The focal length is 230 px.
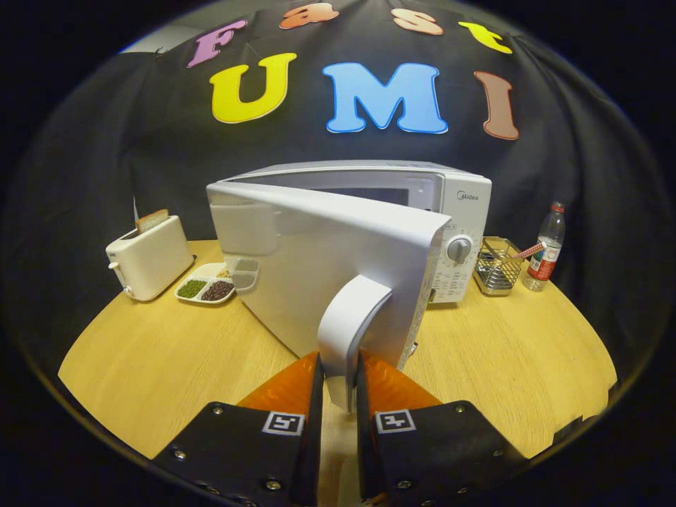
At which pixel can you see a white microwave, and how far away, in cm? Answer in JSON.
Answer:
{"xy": [446, 204], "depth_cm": 26.4}

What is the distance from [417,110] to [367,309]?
0.670 metres

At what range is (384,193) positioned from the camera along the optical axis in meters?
0.292

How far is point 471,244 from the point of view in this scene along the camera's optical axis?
0.287 metres

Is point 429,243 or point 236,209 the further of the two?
point 236,209

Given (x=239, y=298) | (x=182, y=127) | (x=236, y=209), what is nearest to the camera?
(x=236, y=209)

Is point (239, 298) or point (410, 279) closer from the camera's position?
point (410, 279)

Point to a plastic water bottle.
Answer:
(551, 249)

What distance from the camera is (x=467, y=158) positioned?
0.545 meters

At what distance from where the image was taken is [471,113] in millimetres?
466

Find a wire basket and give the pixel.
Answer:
[496, 268]

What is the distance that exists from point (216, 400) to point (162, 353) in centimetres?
16.0

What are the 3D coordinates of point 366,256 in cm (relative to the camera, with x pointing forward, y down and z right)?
(11.6, 0.2, 1.4)

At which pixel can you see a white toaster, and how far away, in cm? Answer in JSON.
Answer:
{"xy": [150, 256], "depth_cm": 39.0}

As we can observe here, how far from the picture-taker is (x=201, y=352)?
0.934ft

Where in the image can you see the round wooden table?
(150, 367)

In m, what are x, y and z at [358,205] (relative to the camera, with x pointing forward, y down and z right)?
(0.125, -0.030, 0.011)

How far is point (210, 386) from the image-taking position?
0.228 m

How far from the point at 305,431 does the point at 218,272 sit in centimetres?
50.7

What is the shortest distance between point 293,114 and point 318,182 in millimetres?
470

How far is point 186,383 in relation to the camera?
0.226m

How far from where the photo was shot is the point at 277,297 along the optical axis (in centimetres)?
22.5
